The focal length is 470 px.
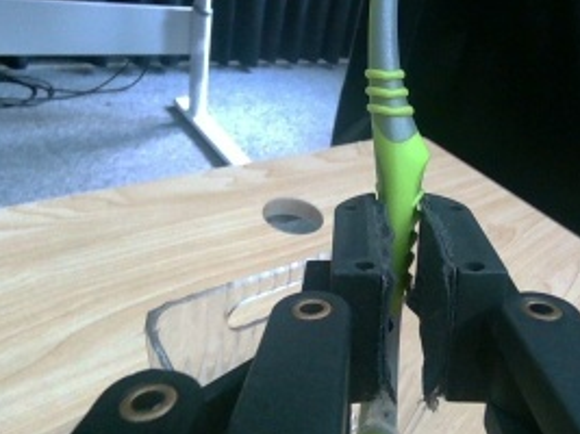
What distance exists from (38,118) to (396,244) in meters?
1.71

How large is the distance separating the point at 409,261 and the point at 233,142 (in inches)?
63.39

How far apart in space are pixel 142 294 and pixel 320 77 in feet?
7.29

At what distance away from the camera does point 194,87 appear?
164.3 cm

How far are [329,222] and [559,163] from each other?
1.05 m

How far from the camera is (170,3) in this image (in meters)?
2.00

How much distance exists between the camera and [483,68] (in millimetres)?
1327

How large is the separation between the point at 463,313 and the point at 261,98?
2.02 meters

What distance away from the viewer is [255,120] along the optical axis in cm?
184.8

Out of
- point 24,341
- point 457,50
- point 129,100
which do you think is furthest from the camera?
point 129,100

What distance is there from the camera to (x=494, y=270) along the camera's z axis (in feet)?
0.24

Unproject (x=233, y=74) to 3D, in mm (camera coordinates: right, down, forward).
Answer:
(-247, -643, 2190)

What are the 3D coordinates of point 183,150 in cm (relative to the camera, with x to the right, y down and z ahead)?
(-33.6, -21.3, 158.0)

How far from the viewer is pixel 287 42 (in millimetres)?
2406

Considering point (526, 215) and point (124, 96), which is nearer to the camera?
point (526, 215)

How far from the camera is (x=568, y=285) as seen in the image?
371mm

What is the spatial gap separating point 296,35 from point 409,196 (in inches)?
97.32

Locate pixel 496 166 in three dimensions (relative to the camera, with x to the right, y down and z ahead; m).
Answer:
(0.616, -0.153, 1.344)

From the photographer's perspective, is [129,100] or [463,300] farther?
[129,100]

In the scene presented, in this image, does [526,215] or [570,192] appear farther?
[570,192]

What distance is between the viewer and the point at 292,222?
15.06 inches

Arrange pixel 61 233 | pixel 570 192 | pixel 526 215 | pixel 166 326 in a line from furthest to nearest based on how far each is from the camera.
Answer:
pixel 570 192 > pixel 526 215 > pixel 61 233 > pixel 166 326

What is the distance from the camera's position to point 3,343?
0.26m
